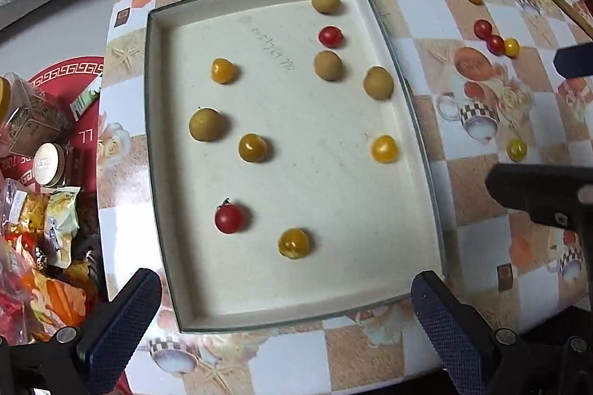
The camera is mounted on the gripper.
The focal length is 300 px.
To crop the longans out of the photo while keeping the tomatoes, which edge should you trim from: bottom or top?
=> top
From which side should air be blown at the longans to move it toward the photo's middle, left or right?
=> left
In pixel coordinates where y counts downward from the top row, which of the tomatoes or the longans has the smaller y value?
=> the longans
